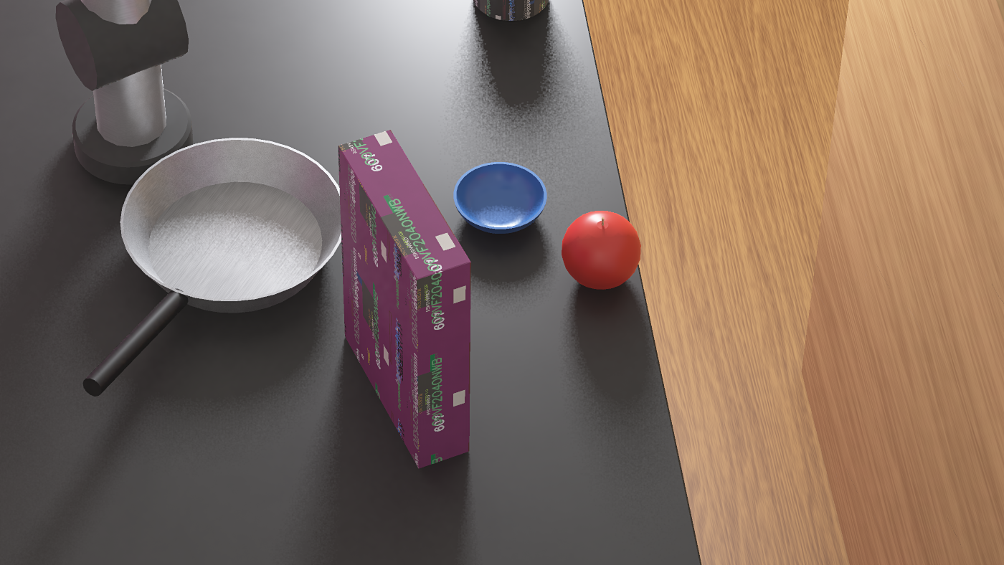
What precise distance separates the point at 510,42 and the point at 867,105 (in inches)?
19.42

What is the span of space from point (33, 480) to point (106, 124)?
452 mm

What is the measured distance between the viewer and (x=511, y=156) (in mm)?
3466

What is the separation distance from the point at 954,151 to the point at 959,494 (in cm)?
39.5

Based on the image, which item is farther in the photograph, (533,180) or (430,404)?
(533,180)

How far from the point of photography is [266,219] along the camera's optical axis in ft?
11.128

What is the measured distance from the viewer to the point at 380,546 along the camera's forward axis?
3.099 m

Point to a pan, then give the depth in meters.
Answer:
[224,234], 3.376 meters

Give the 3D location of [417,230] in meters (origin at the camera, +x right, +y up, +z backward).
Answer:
(-0.081, 0.050, -2.999)

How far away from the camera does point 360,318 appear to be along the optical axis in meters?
3.200

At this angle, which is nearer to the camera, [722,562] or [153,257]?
[153,257]

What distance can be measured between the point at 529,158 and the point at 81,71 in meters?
0.502

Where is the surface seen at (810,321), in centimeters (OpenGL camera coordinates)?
(42.2, -5.3, -429.5)

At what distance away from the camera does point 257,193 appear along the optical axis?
11.210 feet

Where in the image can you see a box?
[406, 297]

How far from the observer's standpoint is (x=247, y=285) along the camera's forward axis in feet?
10.911

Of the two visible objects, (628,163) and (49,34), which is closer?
(49,34)

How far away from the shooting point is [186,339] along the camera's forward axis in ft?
10.758

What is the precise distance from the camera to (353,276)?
3175 millimetres
